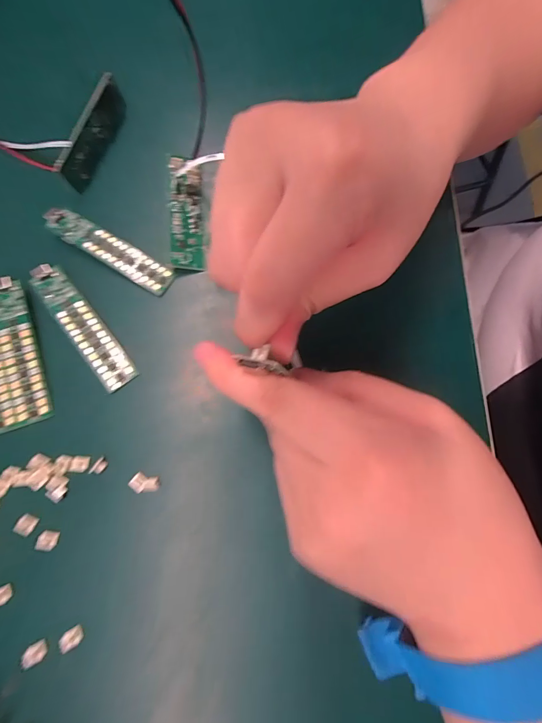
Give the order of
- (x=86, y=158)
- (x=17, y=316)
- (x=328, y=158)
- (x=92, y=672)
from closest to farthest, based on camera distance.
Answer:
1. (x=328, y=158)
2. (x=92, y=672)
3. (x=17, y=316)
4. (x=86, y=158)

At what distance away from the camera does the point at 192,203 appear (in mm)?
234

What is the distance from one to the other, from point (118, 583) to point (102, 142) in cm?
27.3

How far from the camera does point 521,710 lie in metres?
0.113

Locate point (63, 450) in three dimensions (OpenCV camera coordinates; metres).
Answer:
(-0.113, 0.049, 0.195)

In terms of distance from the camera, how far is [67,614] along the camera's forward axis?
17.6 centimetres

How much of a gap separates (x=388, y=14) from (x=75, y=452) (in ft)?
1.730

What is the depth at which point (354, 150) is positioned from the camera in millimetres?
95

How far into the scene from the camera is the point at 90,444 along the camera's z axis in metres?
0.195

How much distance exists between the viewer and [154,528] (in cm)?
18.3

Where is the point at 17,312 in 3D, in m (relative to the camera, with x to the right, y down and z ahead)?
(-0.147, -0.028, 0.208)

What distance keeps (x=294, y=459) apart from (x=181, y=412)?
99mm

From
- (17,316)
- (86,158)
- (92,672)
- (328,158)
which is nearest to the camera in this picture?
(328,158)

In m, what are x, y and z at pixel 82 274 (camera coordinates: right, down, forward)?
(-0.121, -0.056, 0.230)

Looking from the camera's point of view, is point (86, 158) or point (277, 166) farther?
point (86, 158)

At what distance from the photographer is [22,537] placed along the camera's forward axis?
182 millimetres

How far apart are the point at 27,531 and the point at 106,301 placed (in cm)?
13.1

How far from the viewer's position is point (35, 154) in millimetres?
245

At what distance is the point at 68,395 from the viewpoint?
0.663 feet

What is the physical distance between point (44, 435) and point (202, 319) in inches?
4.24

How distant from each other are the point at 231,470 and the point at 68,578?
9.7cm

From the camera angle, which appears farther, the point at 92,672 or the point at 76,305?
the point at 76,305

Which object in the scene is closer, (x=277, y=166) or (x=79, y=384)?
(x=277, y=166)
